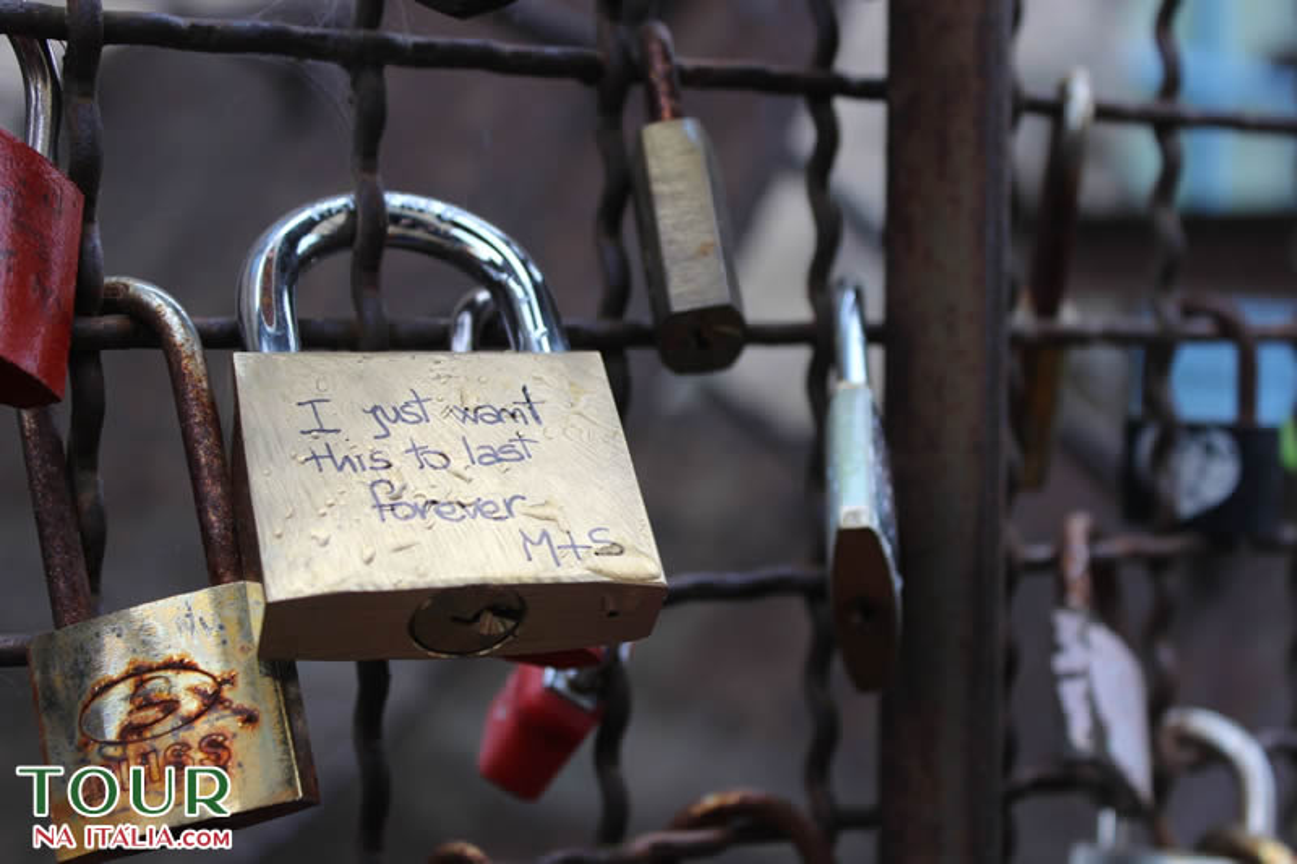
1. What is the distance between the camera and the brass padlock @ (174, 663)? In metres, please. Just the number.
0.240
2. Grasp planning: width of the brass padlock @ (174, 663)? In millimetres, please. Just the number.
34
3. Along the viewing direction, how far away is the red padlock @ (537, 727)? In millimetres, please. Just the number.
309
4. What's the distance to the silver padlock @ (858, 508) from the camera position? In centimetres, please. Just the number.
28.6
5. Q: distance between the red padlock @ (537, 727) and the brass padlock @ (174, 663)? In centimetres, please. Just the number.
8.3
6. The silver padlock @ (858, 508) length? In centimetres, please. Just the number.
6.5
